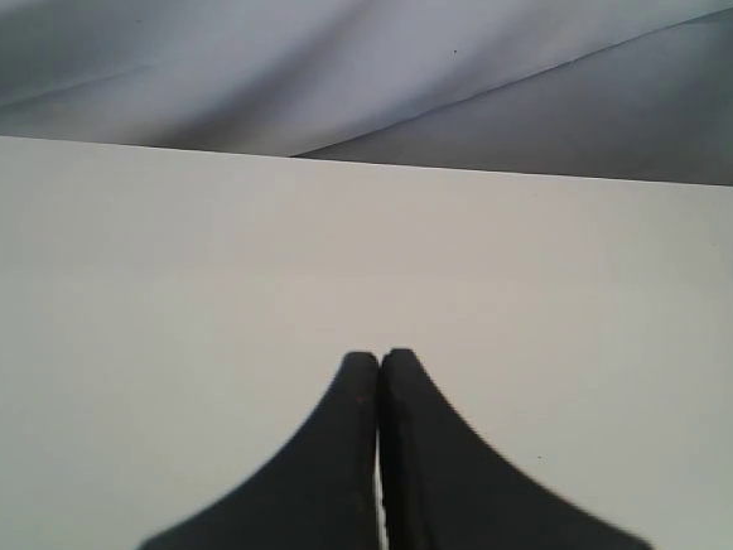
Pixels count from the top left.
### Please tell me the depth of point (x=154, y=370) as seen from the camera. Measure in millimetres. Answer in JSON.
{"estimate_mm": 392}

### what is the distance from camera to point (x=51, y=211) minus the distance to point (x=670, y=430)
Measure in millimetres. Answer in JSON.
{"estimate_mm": 153}

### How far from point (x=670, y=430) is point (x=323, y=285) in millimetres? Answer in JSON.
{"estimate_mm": 256}

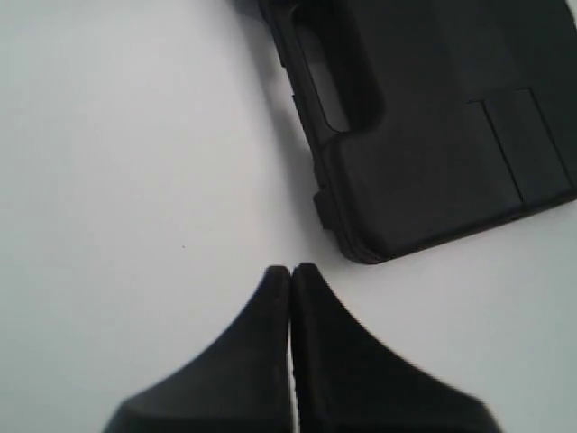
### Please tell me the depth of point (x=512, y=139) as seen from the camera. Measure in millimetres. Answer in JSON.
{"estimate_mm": 295}

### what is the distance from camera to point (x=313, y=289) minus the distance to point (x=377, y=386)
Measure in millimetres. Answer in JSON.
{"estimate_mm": 39}

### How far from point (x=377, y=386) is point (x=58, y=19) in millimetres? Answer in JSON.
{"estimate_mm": 353}

